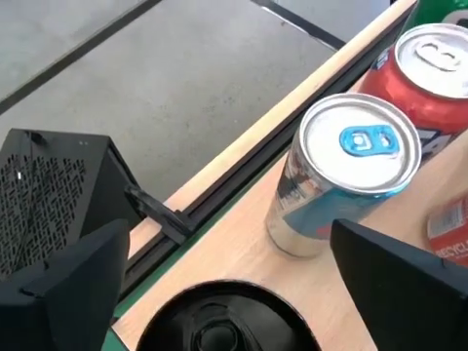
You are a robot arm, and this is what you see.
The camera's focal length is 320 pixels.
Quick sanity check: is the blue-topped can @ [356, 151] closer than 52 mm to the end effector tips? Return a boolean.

False

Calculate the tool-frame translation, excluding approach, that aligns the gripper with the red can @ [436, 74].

11.7 cm right; 5.1 cm up

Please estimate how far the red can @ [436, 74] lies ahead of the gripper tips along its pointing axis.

8.3 cm

